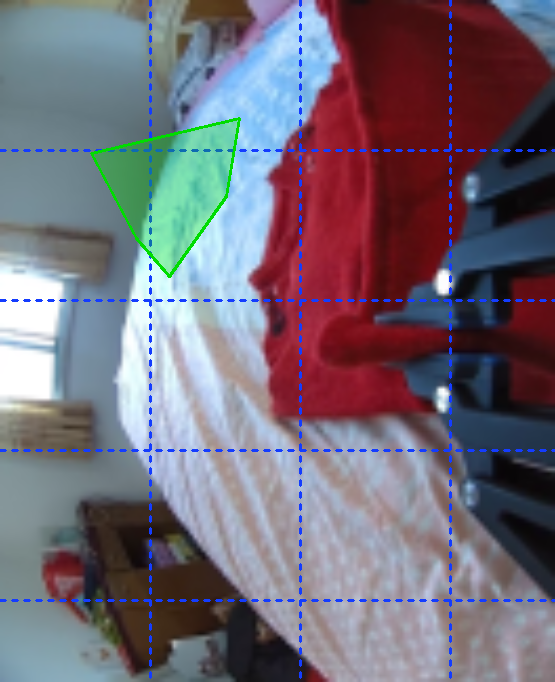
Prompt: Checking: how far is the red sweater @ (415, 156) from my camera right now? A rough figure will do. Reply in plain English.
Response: The camera is separated from the red sweater @ (415, 156) by 14 cm.

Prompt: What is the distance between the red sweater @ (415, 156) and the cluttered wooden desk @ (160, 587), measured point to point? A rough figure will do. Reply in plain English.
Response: A straight line from the red sweater @ (415, 156) to the cluttered wooden desk @ (160, 587) would be 176 cm long.

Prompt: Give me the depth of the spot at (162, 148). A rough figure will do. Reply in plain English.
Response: From the look of it, the spot at (162, 148) is 197 cm from the camera.

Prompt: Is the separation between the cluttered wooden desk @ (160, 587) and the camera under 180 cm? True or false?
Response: True

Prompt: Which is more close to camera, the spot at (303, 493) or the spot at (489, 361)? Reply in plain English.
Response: Of the spot at (303, 493) and the spot at (489, 361), the lower depth value goes to the spot at (489, 361).

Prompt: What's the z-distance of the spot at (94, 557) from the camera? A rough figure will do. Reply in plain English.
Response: From the lens, the spot at (94, 557) is about 114 cm away.

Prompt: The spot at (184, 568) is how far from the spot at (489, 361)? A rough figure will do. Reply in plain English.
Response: The estimated distance from the spot at (184, 568) to the spot at (489, 361) is 182 cm.

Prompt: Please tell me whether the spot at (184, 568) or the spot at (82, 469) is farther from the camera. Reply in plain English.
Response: Of the spot at (184, 568) and the spot at (82, 469), the one farther from the camera is the spot at (82, 469).

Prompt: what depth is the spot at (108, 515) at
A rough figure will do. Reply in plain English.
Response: From the viewpoint of this photo, the spot at (108, 515) is 163 cm away.

